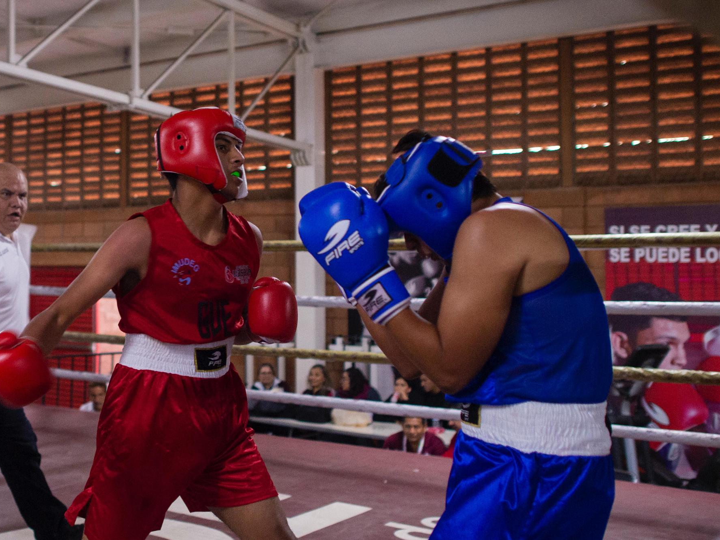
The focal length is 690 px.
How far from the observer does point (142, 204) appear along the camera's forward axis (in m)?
8.45

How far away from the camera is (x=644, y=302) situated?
2257mm

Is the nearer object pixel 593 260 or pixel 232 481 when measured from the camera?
pixel 232 481

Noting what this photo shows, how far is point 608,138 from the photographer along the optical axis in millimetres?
6143

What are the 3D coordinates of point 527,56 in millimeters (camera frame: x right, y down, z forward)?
(1559, -1985, 6392)

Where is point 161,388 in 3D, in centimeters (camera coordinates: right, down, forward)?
(-45, 27, 156)

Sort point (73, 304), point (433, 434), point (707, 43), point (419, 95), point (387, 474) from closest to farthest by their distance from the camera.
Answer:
point (707, 43) < point (73, 304) < point (387, 474) < point (433, 434) < point (419, 95)

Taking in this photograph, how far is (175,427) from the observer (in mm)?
1538

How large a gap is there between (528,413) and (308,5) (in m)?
6.60

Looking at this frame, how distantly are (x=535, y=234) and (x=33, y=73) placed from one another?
4892 mm

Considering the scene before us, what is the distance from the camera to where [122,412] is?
155 cm

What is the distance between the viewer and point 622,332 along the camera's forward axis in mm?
5994

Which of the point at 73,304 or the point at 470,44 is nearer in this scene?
the point at 73,304

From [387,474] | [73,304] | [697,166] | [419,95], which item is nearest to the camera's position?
[73,304]

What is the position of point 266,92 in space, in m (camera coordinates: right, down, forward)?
(-1.03, -1.97, 7.65)

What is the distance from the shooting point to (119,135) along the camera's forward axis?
28.2 feet

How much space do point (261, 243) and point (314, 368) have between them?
15.9 feet

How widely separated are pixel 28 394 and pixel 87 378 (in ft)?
6.89

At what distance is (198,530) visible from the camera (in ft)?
6.90

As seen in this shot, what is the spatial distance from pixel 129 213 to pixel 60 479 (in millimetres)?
6218

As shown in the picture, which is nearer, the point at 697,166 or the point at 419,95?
the point at 697,166

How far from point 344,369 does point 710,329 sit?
3296 millimetres

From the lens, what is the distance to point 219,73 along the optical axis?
7.83m
